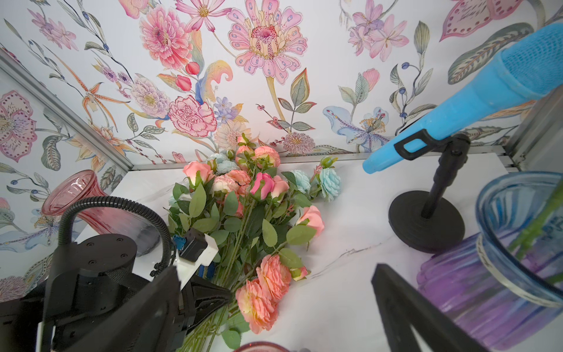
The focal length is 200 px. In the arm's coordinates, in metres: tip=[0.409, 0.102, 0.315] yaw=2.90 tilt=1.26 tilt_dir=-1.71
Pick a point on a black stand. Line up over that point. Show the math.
Black stand: pixel (426, 225)
Going straight down, the gripper lands at: (330, 346)
Offset right in the image ≈ 0.197 m
Offset up in the image ≈ 0.149 m
Image right, in the arm's axes = (cos(yaw), sin(yaw)) = (cos(2.90), sin(2.90)) = (-0.971, 0.239)
Image up, in the arm's axes = (-sin(yaw), cos(yaw)) = (-0.239, -0.971)
Move = offset right × image right + offset up × image up = 0.197 × (-0.971, 0.239) + 0.149 × (-0.239, -0.971) = (-0.227, -0.098) m
New position = tip + move = (0.409, 0.102) + (-0.227, -0.098) = (0.182, 0.004) m
Length of the move = √((-0.227)² + (-0.098)²) = 0.247 m
Lined up already (within 0.02 m)? 0.247 ≥ 0.02, so no
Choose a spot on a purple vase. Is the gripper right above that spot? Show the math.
Purple vase: pixel (456, 289)
Going straight down, the gripper lands at: (330, 346)
Offset right in the image ≈ 0.164 m
Offset up in the image ≈ 0.041 m
Image right, in the arm's axes = (cos(yaw), sin(yaw)) = (cos(2.90), sin(2.90)) = (-0.971, 0.239)
Image up, in the arm's axes = (-sin(yaw), cos(yaw)) = (-0.239, -0.971)
Move = offset right × image right + offset up × image up = 0.164 × (-0.971, 0.239) + 0.041 × (-0.239, -0.971) = (-0.169, -0.001) m
New position = tip + move = (0.409, 0.102) + (-0.169, -0.001) = (0.240, 0.101) m
Length of the move = √((-0.169)² + (-0.001)²) = 0.169 m
Lined up (within 0.02 m)? 0.169 ≥ 0.02, so no
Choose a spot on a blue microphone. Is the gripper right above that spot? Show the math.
Blue microphone: pixel (487, 84)
Going straight down, the gripper lands at: (330, 346)
Offset right in the image ≈ 0.190 m
Offset up in the image ≈ 0.146 m
Image right, in the arm's axes = (cos(yaw), sin(yaw)) = (cos(2.90), sin(2.90)) = (-0.971, 0.239)
Image up, in the arm's axes = (-sin(yaw), cos(yaw)) = (-0.239, -0.971)
Move = offset right × image right + offset up × image up = 0.190 × (-0.971, 0.239) + 0.146 × (-0.239, -0.971) = (-0.219, -0.096) m
New position = tip + move = (0.409, 0.102) + (-0.219, -0.096) = (0.190, 0.006) m
Length of the move = √((-0.219)² + (-0.096)²) = 0.239 m
Lined up (within 0.02 m)? 0.239 ≥ 0.02, so no
